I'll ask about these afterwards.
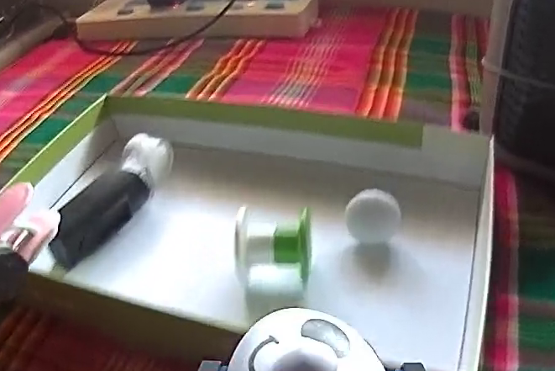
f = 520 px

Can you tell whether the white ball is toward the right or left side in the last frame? right
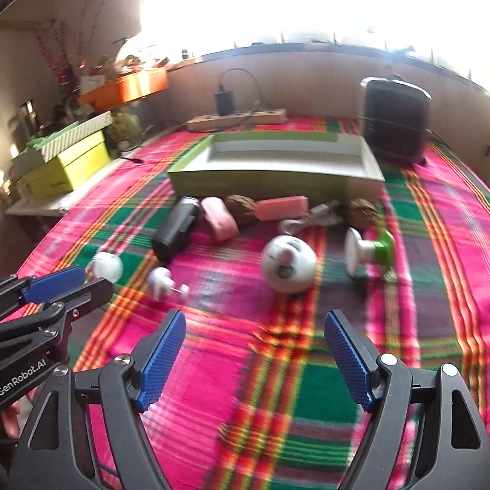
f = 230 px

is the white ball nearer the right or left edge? left
